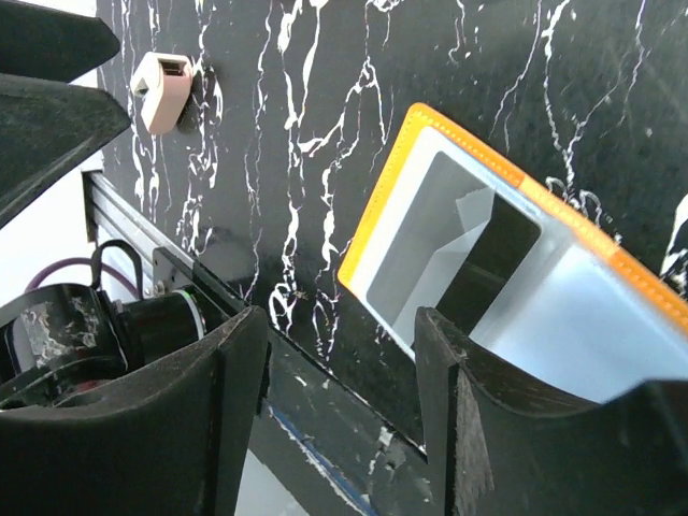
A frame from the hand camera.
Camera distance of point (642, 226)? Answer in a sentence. Along the camera's viewing axis, point (642, 226) is 14 cm out.
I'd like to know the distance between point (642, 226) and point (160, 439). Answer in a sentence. A straight line from point (642, 226) to point (160, 439) would be 15 cm long.
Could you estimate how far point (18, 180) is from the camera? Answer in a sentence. Seen from the camera, point (18, 180) lies at a depth of 14 cm.
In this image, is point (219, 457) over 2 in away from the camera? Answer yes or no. yes
